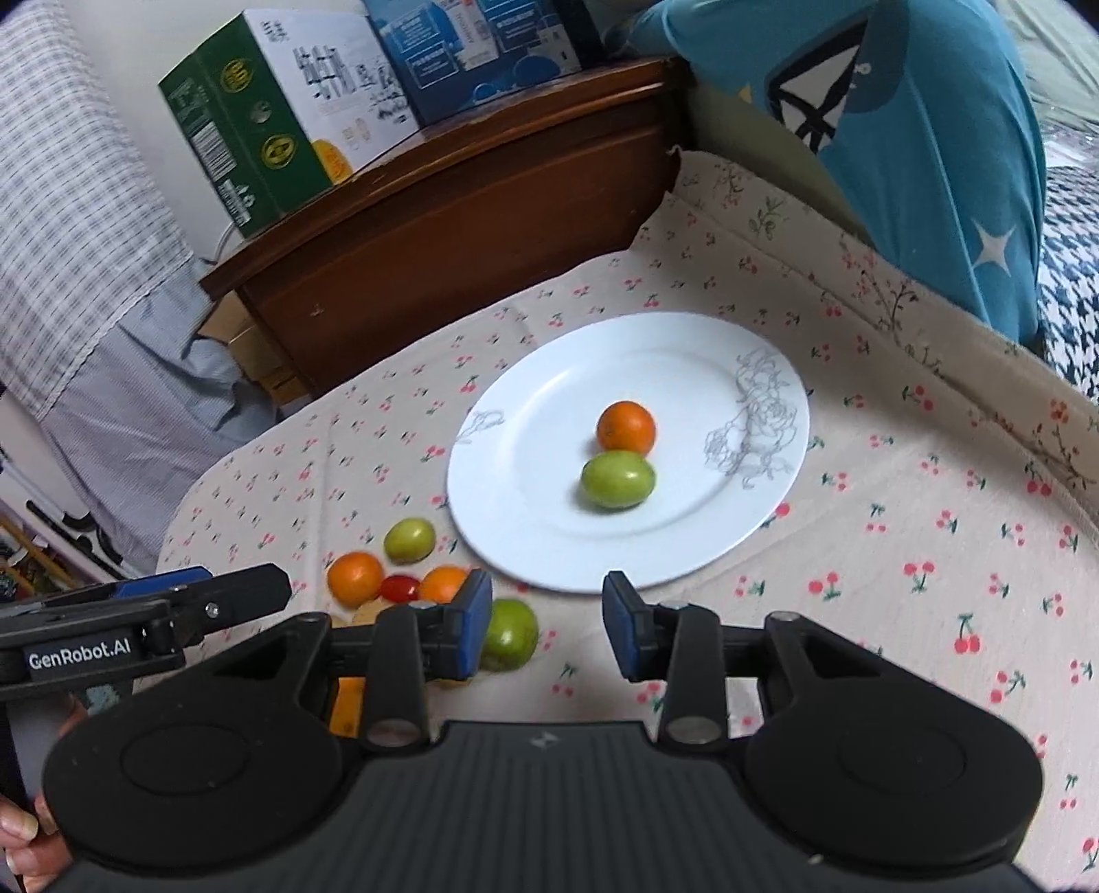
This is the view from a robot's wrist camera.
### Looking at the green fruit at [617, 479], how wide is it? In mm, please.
37 millimeters

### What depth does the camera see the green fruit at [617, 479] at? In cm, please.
24.0 centimeters

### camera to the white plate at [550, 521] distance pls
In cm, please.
26.2 centimeters

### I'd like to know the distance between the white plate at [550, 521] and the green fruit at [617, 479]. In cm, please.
4.4 centimeters

